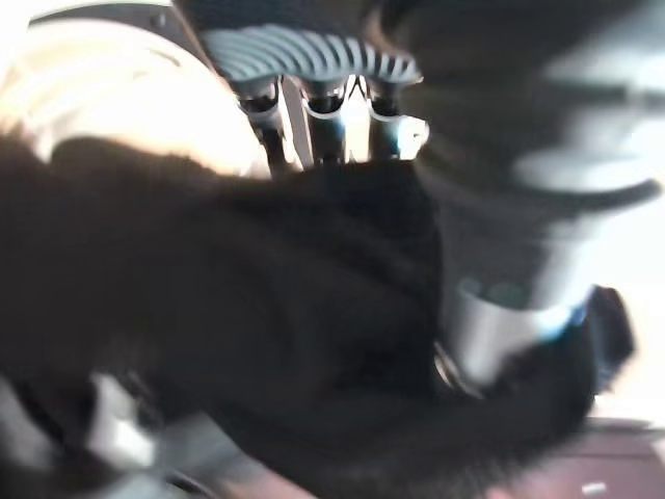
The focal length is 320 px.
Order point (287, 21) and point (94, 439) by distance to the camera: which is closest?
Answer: point (287, 21)
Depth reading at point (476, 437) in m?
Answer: 0.074
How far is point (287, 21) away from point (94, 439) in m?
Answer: 0.129
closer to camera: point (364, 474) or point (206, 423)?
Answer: point (364, 474)
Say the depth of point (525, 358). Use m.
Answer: 0.076
